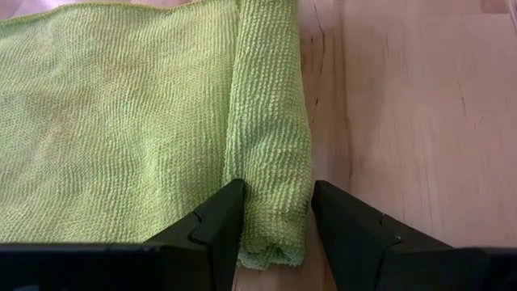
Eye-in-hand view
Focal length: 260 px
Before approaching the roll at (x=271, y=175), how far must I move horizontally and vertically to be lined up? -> 0.6 cm to the left and 1.3 cm up.
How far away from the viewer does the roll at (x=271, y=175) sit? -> 9.6 cm.
